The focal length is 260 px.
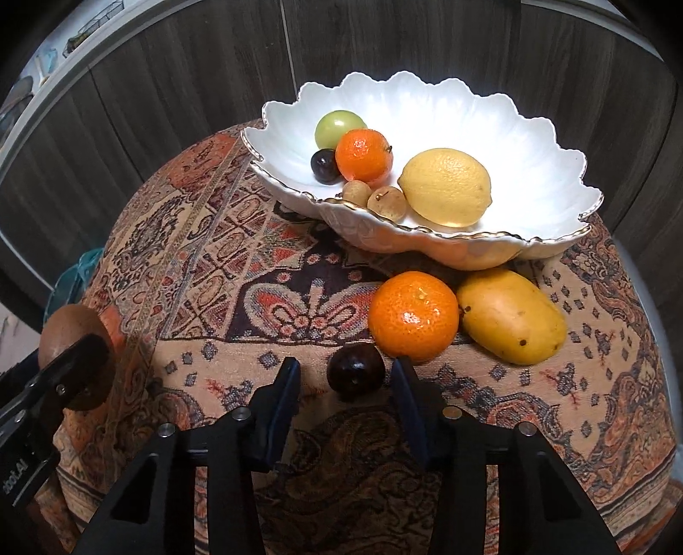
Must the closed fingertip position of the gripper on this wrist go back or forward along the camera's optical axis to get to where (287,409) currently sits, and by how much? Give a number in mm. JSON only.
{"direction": "back", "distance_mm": 39}

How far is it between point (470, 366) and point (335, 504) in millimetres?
101

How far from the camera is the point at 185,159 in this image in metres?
0.282

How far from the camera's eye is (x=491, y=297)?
4.56 inches

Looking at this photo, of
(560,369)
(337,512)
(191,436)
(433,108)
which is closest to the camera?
(191,436)

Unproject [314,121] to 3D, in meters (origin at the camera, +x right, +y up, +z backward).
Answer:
(-0.031, 0.173, -0.220)

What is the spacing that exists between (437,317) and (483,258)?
0.035 meters

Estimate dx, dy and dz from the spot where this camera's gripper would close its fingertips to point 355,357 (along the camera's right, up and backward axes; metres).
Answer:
(0.003, 0.008, 0.012)

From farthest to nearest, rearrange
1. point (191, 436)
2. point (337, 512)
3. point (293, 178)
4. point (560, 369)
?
1. point (293, 178)
2. point (560, 369)
3. point (337, 512)
4. point (191, 436)

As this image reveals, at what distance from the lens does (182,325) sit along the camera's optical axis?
0.152 meters

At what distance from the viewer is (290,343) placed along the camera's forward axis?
0.145 metres

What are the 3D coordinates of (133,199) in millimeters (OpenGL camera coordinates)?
(-284, 128, -249)

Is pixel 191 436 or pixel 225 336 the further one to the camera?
pixel 225 336

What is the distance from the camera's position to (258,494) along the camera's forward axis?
0.099m

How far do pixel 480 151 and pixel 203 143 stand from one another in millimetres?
371

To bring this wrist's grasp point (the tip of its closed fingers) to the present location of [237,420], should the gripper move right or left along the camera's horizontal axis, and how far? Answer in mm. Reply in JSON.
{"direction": "left", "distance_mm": 36}

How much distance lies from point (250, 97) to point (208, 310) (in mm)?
442

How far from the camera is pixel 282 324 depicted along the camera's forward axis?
0.151 m

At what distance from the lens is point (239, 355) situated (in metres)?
0.141

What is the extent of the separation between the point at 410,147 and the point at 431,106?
74 millimetres

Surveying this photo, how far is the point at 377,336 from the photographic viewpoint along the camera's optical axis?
0.403 feet

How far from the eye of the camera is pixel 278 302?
159 mm

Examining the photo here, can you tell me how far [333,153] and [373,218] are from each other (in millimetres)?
124

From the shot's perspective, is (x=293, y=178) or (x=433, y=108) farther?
(x=433, y=108)

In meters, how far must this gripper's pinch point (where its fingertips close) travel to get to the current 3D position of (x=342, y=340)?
0.019

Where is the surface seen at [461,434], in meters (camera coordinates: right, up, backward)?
(0.033, -0.040, -0.062)
